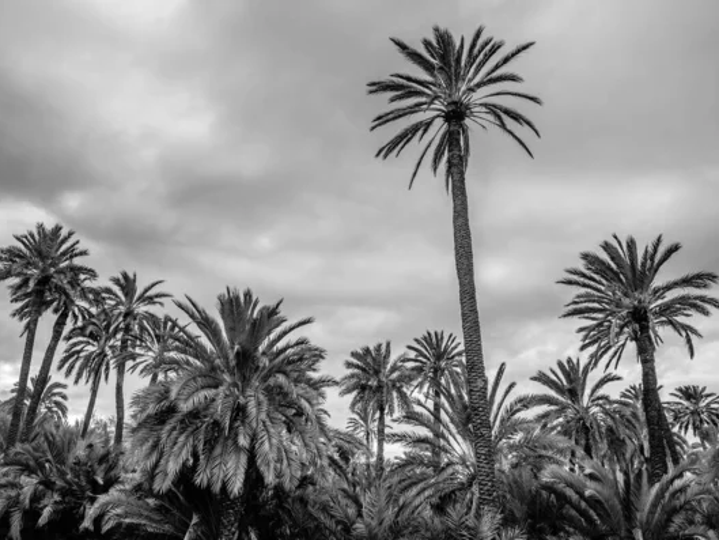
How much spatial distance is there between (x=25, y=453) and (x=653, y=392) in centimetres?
2857

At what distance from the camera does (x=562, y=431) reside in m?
35.1

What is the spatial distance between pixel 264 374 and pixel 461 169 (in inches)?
410

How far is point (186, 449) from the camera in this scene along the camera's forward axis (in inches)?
711

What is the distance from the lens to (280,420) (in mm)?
19388

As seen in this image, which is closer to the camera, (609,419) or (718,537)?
(718,537)

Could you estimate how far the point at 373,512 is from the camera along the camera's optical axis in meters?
21.4

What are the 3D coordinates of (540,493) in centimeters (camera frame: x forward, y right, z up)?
(2171, 677, -835)

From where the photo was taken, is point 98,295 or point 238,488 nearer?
point 238,488

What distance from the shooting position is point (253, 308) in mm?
21449

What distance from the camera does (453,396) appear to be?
23.8 metres

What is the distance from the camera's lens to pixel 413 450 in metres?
23.9

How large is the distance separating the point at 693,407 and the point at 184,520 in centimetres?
5153

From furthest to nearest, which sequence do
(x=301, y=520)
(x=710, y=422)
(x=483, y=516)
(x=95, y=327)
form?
(x=710, y=422) → (x=95, y=327) → (x=301, y=520) → (x=483, y=516)

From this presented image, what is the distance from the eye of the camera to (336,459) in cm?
2174

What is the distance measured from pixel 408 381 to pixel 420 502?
74.6 ft

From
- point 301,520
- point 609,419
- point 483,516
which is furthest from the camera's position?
point 609,419

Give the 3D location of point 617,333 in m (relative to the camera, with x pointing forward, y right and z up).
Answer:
(29.24, 13.04, -3.23)

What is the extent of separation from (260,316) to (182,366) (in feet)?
10.3

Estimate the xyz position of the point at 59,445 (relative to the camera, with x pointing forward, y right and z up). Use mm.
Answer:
(25782, -13236, -7730)

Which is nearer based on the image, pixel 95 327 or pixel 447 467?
pixel 447 467

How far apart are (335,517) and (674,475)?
12066 millimetres

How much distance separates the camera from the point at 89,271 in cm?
3872
